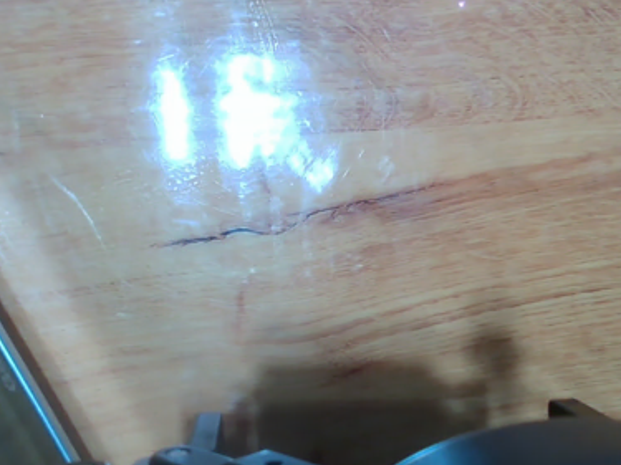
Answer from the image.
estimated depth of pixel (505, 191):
17.1 inches
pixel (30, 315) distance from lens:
16.3 inches
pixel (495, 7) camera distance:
17.0 inches
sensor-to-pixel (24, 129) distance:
16.3 inches
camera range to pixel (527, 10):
17.1 inches
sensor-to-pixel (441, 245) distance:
17.0 inches
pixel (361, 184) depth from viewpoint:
16.9 inches
